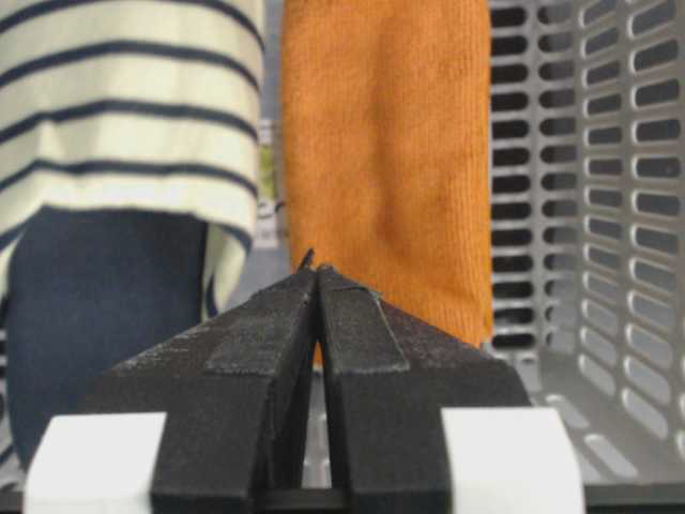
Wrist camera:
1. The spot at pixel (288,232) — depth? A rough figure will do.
approx. 11 inches
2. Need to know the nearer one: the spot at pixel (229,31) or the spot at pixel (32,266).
the spot at pixel (229,31)
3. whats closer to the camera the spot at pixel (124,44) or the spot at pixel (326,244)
the spot at pixel (124,44)
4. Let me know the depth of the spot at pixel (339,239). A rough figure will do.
approx. 10 inches
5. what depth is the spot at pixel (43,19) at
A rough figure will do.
approx. 8 inches
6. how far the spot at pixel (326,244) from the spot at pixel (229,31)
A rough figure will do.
approx. 3 inches
